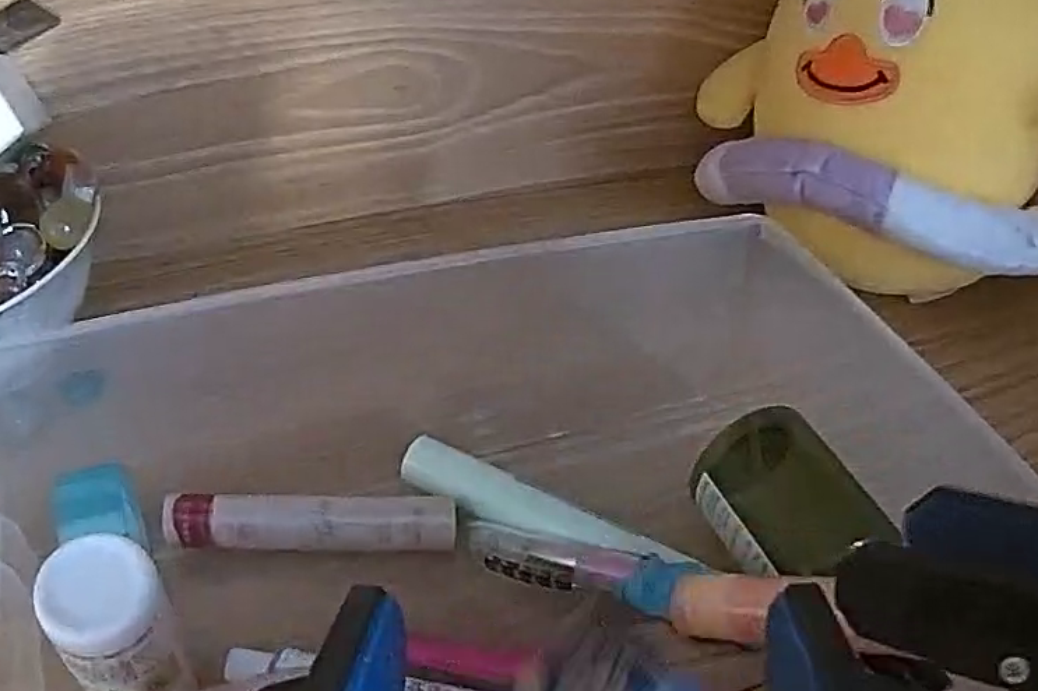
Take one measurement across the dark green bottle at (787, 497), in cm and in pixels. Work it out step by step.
Physical size ≈ 4.0 cm
Endpoints: (718, 538), (844, 465)
Size in pixels = sqrt((844 - 718)^2 + (538 - 465)^2) = 146 px
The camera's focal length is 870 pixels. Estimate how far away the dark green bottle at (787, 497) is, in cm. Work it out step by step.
Distance = focal length * physical size / size in pixels = 870 * 4.0 / 146 = 23.8 cm
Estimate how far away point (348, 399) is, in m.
0.23
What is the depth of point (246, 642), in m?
0.21
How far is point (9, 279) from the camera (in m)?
0.22
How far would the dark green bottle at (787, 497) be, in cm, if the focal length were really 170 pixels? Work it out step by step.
Distance = focal length * physical size / size in pixels = 170 * 4.0 / 146 = 4.7 cm
